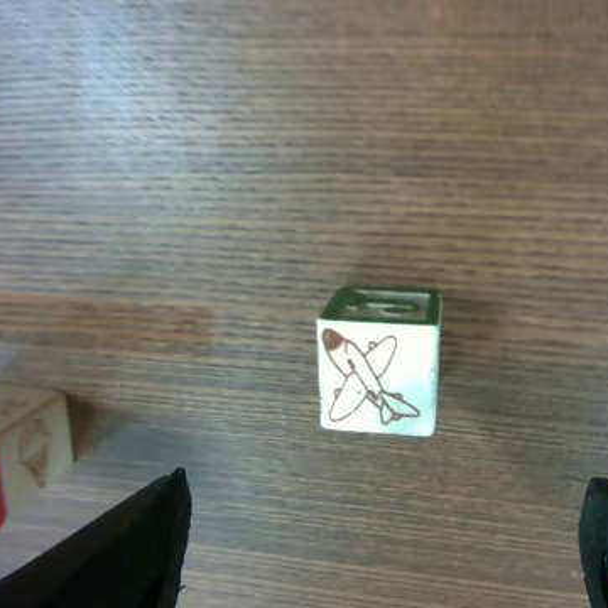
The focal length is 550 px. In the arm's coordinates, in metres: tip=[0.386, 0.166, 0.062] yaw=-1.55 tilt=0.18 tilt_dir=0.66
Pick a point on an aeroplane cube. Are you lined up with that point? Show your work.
Aeroplane cube: at (380, 321)
Spot straight below the gripper: (403, 398)
Gap right in the image ≈ -0.006 m
Gap up in the image ≈ 0.019 m
Image right, in the arm's axes = (cos(yaw), sin(yaw)) = (cos(-1.55), sin(-1.55)) = (0.021, -1.000)
Image up, in the arm's axes = (-sin(yaw), cos(yaw)) = (1.000, 0.021)
Move = gap right × image right + gap up × image up = -0.006 × (0.021, -1.000) + 0.019 × (1.000, 0.021) = (0.019, 0.006) m
Goal = tip + move = (0.386, 0.166) + (0.019, 0.006) = (0.405, 0.172) m
Length of the move = √(0.019² + 0.006²) = 0.01992 m
Lined up (within 0.02 m)? 0.01992 < 0.02, so yes
